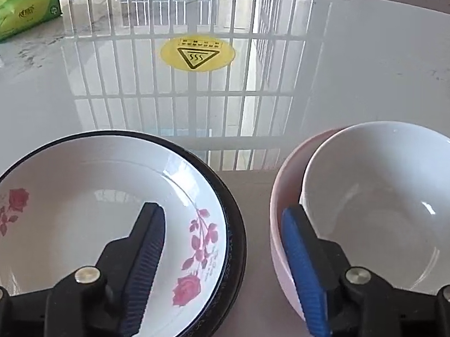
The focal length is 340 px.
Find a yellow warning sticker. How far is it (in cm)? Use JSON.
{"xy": [193, 53], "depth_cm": 43.7}
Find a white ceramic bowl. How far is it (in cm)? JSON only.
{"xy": [408, 203], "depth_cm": 17.9}
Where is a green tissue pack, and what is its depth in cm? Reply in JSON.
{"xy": [16, 1], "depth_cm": 45.0}
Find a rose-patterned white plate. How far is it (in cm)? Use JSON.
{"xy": [47, 221], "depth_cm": 21.7}
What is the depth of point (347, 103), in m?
0.374
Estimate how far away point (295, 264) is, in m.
0.090
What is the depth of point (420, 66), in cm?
46.4
